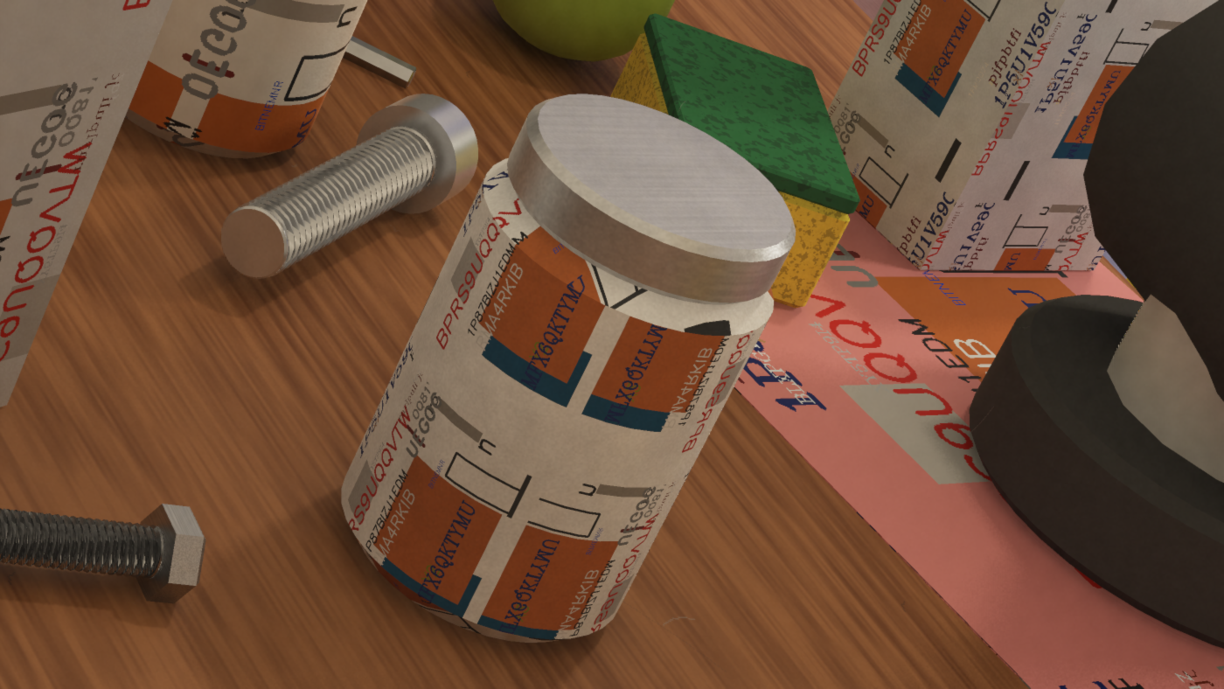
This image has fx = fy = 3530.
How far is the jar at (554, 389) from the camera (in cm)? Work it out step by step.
Real span: about 12.8 cm
Endpoints: (441, 617), (688, 124)
Span in the image = sqrt((688 - 441)^2 + (617 - 124)^2) = 551 px
Depth = focal length * real span / span in the image = 3530 * 12.8 / 551 = 82.0 cm
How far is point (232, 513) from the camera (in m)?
0.819
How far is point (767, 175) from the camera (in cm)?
101.8
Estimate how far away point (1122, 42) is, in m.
1.095
